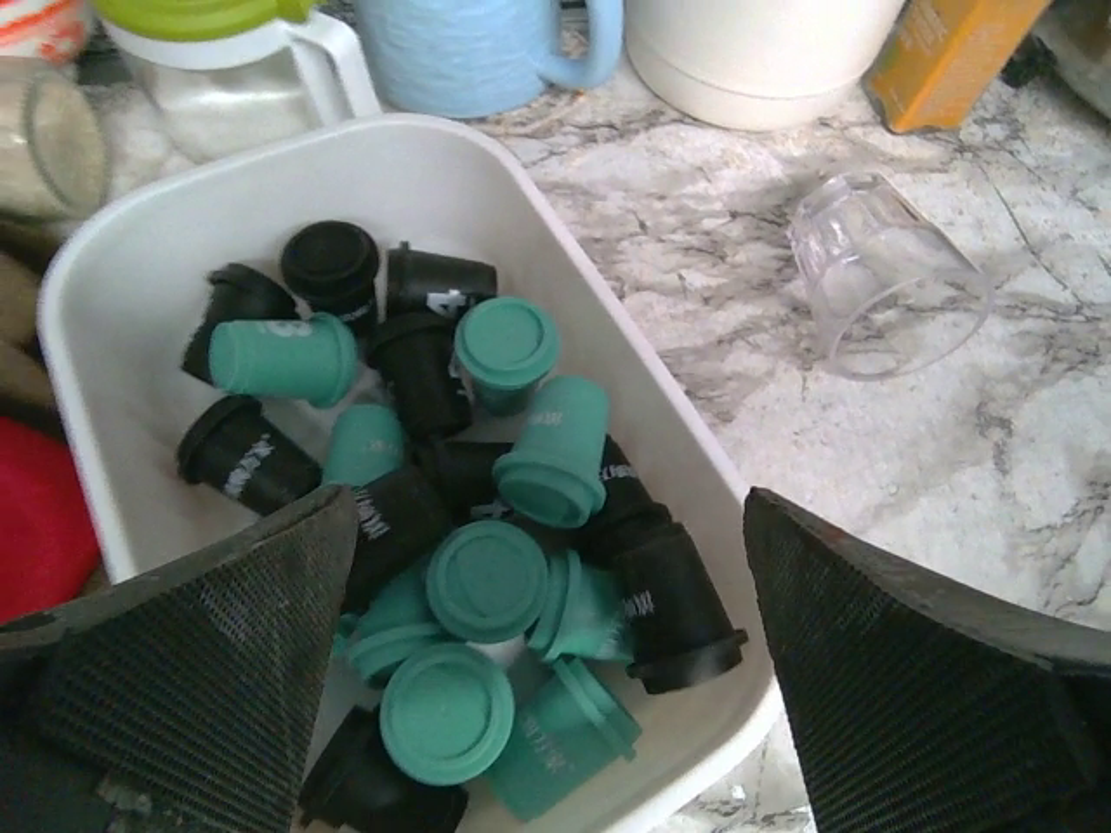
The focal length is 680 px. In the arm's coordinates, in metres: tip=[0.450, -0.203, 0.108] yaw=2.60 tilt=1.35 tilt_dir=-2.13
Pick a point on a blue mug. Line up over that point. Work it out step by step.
Blue mug: pixel (457, 59)
Spot straight below the gripper: (517, 569)
Gap right in the image ≈ -0.032 m
Gap up in the image ≈ 0.229 m
Image right, in the arm's axes = (cos(yaw), sin(yaw)) = (cos(2.60), sin(2.60)) = (-0.857, 0.516)
Image up, in the arm's axes = (-sin(yaw), cos(yaw)) = (-0.516, -0.857)
Move = gap right × image right + gap up × image up = -0.032 × (-0.857, 0.516) + 0.229 × (-0.516, -0.857) = (-0.091, -0.213) m
New position = tip + move = (0.450, -0.203) + (-0.091, -0.213) = (0.359, -0.416) m
Distance to move = √((-0.091)² + (-0.213)²) = 0.232 m
Lined up before the move (within 0.02 m)? 0.232 ≥ 0.02, so no
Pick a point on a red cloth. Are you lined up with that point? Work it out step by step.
Red cloth: pixel (47, 538)
Spot straight below the gripper: (517, 569)
Gap right in the image ≈ -0.153 m
Gap up in the image ≈ 0.013 m
Image right, in the arm's axes = (cos(yaw), sin(yaw)) = (cos(2.60), sin(2.60)) = (-0.857, 0.516)
Image up, in the arm's axes = (-sin(yaw), cos(yaw)) = (-0.516, -0.857)
Move = gap right × image right + gap up × image up = -0.153 × (-0.857, 0.516) + 0.013 × (-0.516, -0.857) = (0.124, -0.090) m
New position = tip + move = (0.450, -0.203) + (0.124, -0.090) = (0.574, -0.293) m
Distance to move = √(0.124² + (-0.090)²) = 0.153 m
Lined up (within 0.02 m)? 0.153 ≥ 0.02, so no
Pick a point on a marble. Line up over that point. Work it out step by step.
Marble: pixel (966, 464)
Spot straight below the gripper: (517, 569)
Gap right in the image ≈ 0.186 m
Gap up in the image ≈ 0.058 m
Image right, in the arm's axes = (cos(yaw), sin(yaw)) = (cos(2.60), sin(2.60)) = (-0.857, 0.516)
Image up, in the arm's axes = (-sin(yaw), cos(yaw)) = (-0.516, -0.857)
Move = gap right × image right + gap up × image up = 0.186 × (-0.857, 0.516) + 0.058 × (-0.516, -0.857) = (-0.189, 0.046) m
New position = tip + move = (0.450, -0.203) + (-0.189, 0.046) = (0.261, -0.157) m
Distance to move = √((-0.189)² + 0.046²) = 0.195 m
Lined up before the move (within 0.02 m)? 0.195 ≥ 0.02, so no
